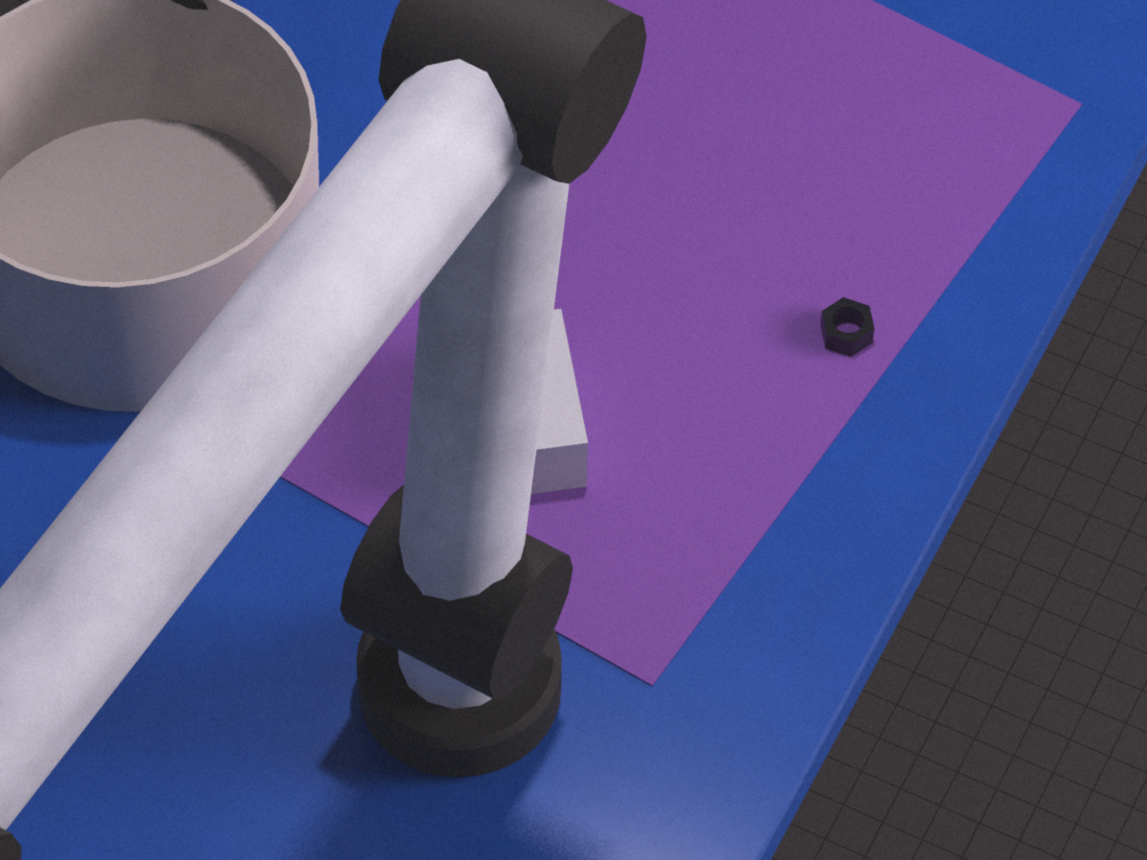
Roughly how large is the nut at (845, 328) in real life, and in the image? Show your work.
Actual span: about 2.9 cm
Edges: (838, 352), (855, 301)
Span in pixels = sqrt((855 - 838)^2 + (352 - 301)^2) = 54 px
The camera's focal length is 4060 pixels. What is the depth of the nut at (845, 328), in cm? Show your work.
Distance = focal length * actual span / span in pixels = 4060 * 2.9 / 54 = 218.0 cm
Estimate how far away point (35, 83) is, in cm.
216.9
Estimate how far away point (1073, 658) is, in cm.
313.6
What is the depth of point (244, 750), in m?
2.008
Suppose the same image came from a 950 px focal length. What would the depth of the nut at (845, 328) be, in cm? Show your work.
Distance = focal length * actual span / span in pixels = 950 * 2.9 / 54 = 51.0 cm
